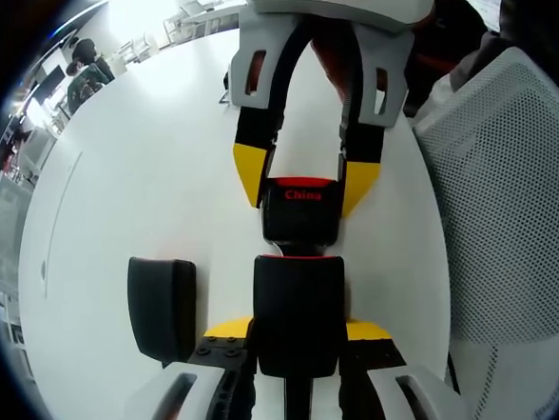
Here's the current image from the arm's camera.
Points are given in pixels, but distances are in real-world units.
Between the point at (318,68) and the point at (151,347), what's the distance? 35.0 cm
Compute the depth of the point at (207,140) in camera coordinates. 18.4 cm
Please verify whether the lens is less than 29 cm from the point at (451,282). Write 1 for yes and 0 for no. 1
